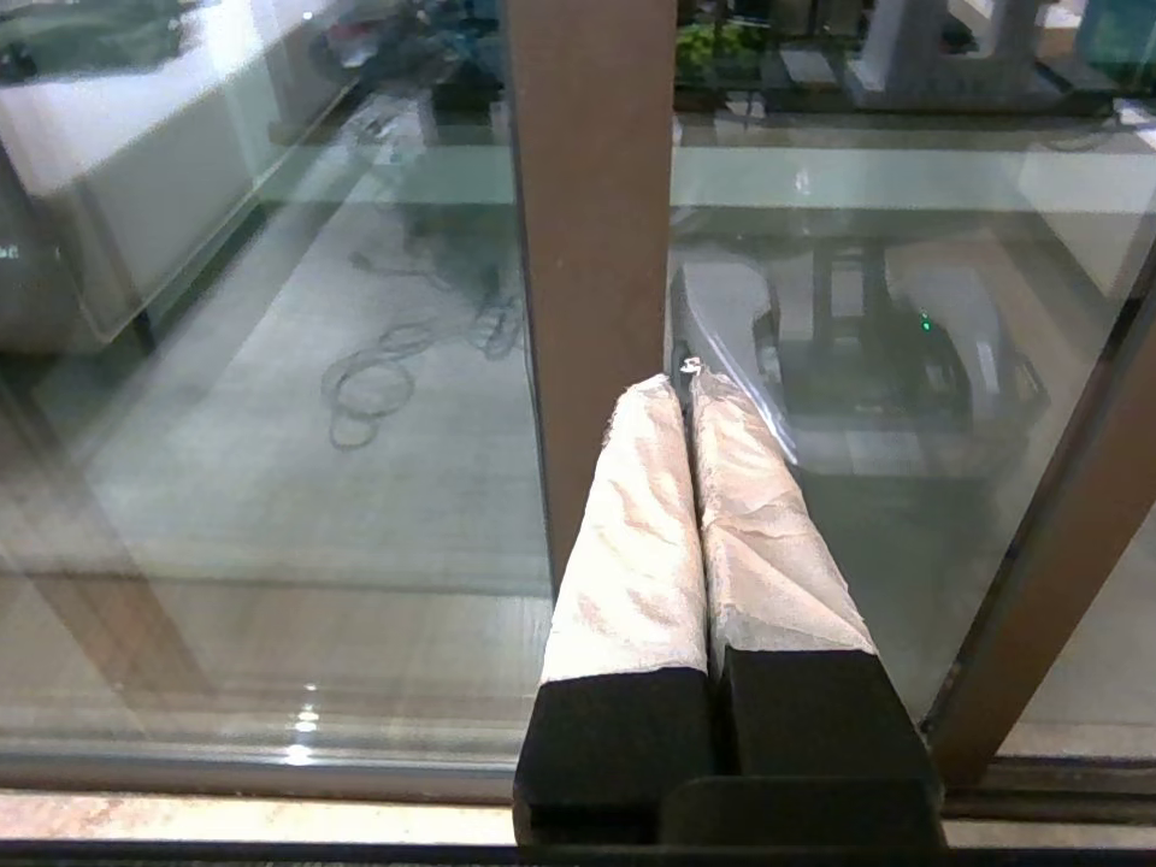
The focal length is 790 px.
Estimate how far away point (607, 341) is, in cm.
46.3
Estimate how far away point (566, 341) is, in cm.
46.3
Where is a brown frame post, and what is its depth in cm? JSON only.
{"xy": [591, 49], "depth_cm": 35.0}
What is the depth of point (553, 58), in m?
0.352
